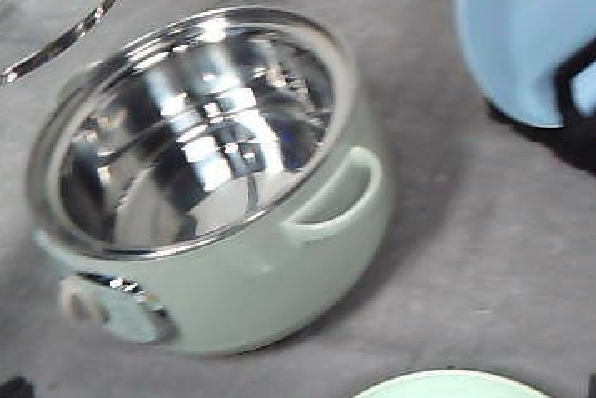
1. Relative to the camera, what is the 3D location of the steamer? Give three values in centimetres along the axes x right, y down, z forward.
[-8.2, -3.3, 61.2]
